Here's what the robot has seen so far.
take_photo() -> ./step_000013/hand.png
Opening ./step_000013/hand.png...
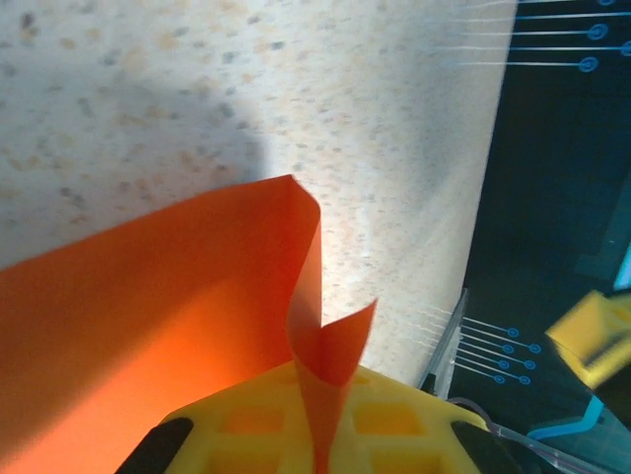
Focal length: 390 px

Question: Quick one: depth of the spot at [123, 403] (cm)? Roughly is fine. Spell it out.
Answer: nine centimetres

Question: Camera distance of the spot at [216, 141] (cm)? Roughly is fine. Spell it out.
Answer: ten centimetres

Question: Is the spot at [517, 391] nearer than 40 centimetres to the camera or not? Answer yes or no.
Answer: no

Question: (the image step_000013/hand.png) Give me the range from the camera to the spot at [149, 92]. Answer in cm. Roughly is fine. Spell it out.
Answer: eight centimetres

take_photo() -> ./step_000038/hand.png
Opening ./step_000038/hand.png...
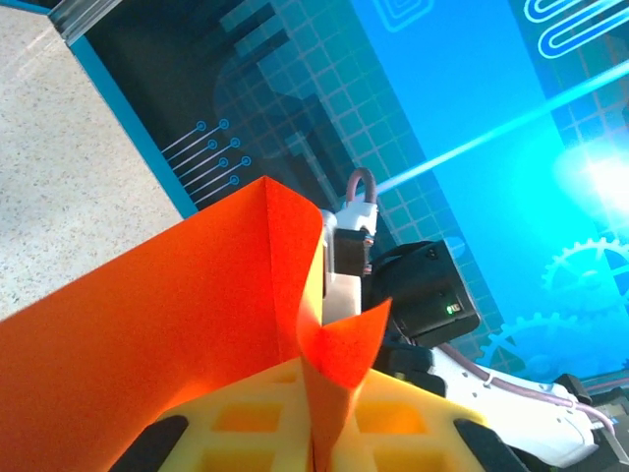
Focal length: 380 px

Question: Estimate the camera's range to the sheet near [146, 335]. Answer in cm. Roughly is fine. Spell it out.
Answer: eleven centimetres

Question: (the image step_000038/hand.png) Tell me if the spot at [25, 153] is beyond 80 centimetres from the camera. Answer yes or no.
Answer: no

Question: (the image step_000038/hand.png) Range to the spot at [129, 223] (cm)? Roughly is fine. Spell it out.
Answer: fifty-five centimetres

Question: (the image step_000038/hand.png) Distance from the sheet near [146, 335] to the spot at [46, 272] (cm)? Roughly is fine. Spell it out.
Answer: thirty-eight centimetres

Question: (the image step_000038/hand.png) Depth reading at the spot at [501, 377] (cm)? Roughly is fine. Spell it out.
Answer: thirty-seven centimetres

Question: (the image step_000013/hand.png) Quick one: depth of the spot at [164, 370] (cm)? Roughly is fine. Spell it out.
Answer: ten centimetres

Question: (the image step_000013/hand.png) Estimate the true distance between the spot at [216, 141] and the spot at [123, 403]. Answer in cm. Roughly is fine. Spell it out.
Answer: seven centimetres

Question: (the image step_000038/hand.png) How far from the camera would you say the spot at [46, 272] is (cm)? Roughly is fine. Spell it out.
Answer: forty-one centimetres

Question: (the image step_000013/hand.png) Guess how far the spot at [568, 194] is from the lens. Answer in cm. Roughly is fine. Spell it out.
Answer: fifty-five centimetres

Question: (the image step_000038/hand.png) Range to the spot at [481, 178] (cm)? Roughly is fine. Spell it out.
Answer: sixty-two centimetres

